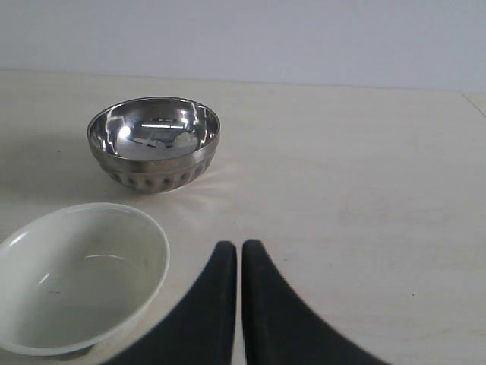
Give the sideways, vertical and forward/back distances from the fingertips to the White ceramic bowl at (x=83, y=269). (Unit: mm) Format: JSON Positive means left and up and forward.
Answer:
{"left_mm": 129, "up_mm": -117, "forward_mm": 164}
